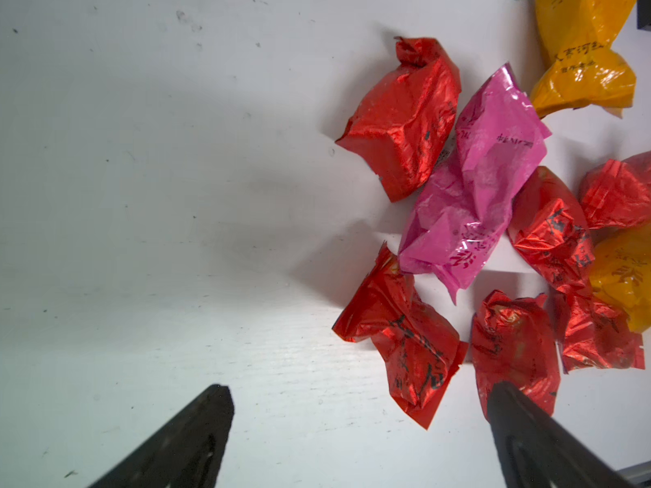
Please say whether the red packet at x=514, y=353 appears left or right of the red tea bag at x=625, y=192 in the photo. Answer: Left
Is advancing the gripper 3 centimetres enough to take its fingertips past the red packet? Answer: Nope
Answer up or down. In the frame, which way is the red packet from the red tea bag at x=625, y=192? Answer: Down
